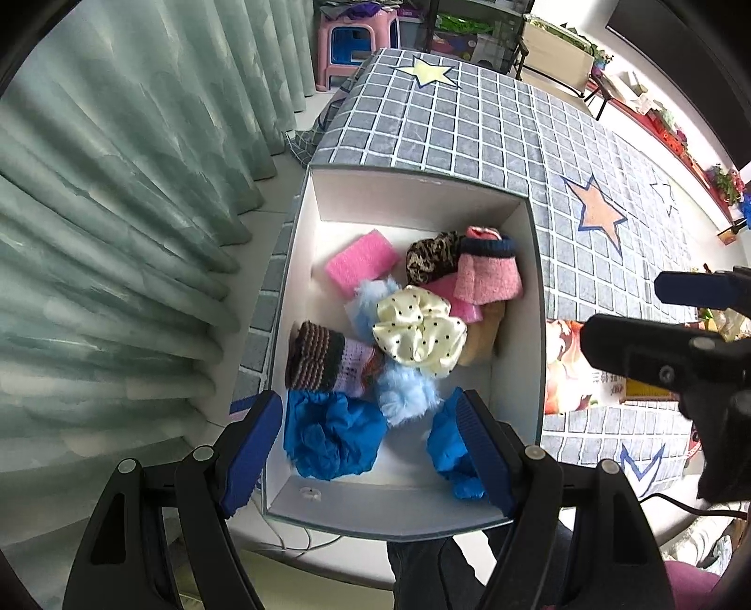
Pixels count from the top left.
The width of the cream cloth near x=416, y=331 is 71 millimetres.
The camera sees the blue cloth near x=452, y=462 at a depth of 214 millimetres.
